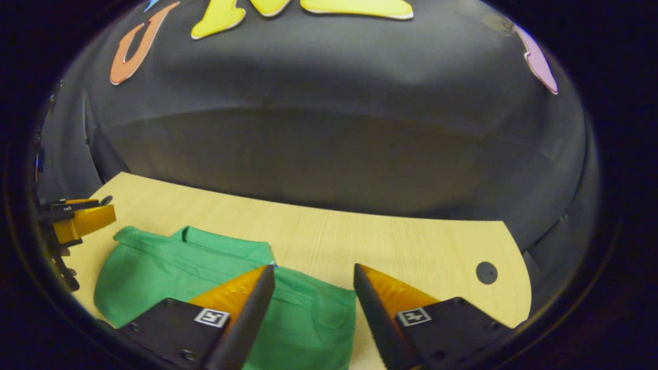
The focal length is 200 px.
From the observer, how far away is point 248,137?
265mm

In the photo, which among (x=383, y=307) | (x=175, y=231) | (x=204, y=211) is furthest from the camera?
(x=204, y=211)

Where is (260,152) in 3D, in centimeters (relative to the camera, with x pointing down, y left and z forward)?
(-5.7, 10.5, 28.0)

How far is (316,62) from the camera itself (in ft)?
0.625

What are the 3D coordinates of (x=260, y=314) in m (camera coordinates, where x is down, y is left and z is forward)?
(0.092, 0.040, 0.087)

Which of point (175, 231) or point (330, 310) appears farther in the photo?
point (175, 231)

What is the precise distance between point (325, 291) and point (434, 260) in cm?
17.0

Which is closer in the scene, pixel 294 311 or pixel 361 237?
pixel 294 311

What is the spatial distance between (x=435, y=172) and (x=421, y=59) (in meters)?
0.189

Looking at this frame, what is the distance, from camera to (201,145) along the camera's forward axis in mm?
280

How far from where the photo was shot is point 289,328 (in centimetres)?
14.2

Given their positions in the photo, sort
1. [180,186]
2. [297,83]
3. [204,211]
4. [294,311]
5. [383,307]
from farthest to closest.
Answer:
[180,186], [204,211], [297,83], [294,311], [383,307]

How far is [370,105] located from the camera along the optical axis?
0.715 feet

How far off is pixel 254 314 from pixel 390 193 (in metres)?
0.274

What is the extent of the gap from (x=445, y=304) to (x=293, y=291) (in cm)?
17.5

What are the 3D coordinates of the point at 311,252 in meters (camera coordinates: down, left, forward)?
(0.104, 0.023, 0.246)

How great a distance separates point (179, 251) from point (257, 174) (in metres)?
0.193

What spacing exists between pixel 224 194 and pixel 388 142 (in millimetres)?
312

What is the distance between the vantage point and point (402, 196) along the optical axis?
305 mm

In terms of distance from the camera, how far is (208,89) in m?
0.217

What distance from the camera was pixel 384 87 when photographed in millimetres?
201

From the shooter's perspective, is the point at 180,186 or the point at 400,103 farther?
the point at 180,186

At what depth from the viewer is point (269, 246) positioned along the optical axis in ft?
0.787
